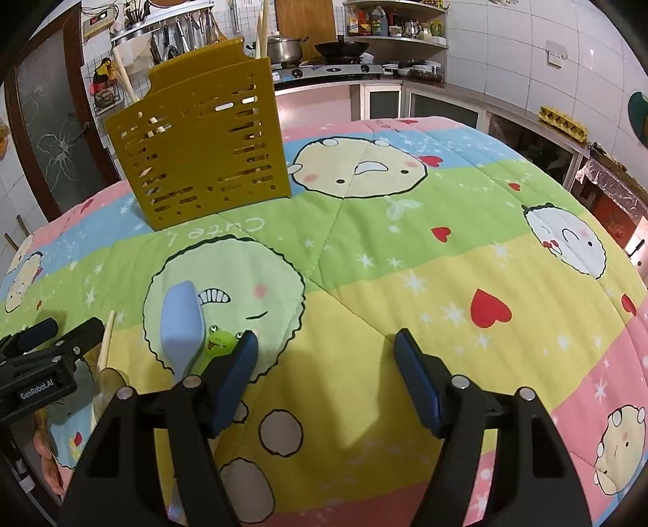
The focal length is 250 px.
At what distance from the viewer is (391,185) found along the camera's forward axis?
20.9cm

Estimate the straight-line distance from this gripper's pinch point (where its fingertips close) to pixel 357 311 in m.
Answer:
0.020

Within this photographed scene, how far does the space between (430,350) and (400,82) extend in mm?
1552

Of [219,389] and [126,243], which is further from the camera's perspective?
[126,243]

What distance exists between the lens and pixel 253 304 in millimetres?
141

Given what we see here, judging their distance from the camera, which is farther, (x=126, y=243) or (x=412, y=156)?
(x=412, y=156)

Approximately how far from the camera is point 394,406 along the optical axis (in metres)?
0.097

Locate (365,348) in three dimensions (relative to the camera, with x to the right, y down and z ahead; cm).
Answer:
(2.0, 4.1, 11.8)

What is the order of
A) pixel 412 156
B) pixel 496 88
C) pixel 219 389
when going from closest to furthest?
pixel 219 389
pixel 412 156
pixel 496 88

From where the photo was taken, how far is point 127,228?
0.703 ft

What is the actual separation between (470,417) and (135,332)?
0.606ft

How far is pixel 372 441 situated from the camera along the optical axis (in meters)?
0.087

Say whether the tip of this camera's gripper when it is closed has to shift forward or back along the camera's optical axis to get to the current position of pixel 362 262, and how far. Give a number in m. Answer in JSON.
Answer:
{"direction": "forward", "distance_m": 0.026}

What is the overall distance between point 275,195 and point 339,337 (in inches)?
5.92

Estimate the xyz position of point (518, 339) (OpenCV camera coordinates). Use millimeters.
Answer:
(107, 41, 104)

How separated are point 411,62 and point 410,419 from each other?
214.0cm

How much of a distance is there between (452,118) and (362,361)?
1.383 meters

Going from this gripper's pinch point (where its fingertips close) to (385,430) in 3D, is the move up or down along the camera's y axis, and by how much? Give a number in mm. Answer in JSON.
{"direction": "down", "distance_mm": 35}

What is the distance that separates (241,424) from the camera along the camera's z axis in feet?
0.314

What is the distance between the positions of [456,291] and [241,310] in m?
0.126

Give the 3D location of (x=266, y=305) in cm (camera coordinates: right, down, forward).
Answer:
(-3.4, 2.3, 14.0)

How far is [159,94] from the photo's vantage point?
0.126 meters

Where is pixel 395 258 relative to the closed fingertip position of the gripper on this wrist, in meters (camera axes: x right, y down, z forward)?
(0.043, -0.041, 0.024)

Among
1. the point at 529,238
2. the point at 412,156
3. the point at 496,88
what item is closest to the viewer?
the point at 529,238

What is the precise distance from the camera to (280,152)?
0.637 feet

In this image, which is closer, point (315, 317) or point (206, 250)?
point (315, 317)

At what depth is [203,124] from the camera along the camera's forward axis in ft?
0.519
